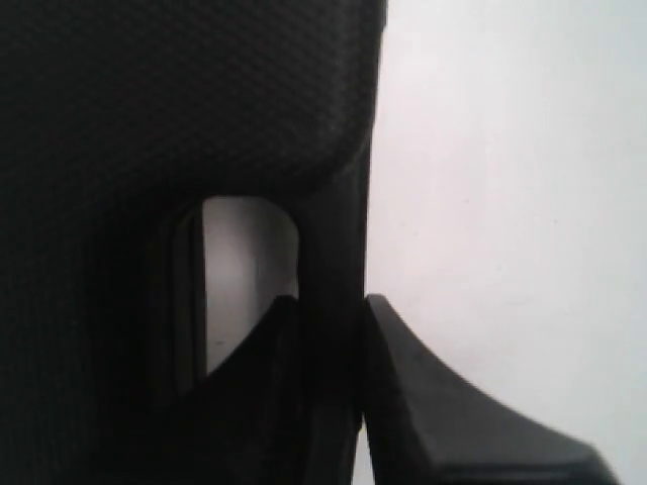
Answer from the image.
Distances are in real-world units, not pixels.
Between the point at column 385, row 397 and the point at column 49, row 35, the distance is 7.5 cm.
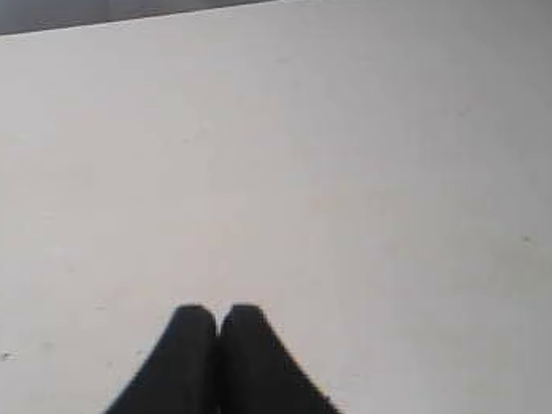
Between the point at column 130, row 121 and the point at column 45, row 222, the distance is 11.4 cm.
